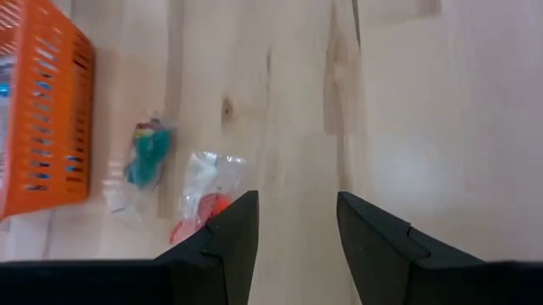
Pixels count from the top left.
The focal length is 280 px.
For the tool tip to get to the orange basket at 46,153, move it 5.8 inches to the left, 0.0 inches up and 2.2 inches forward.
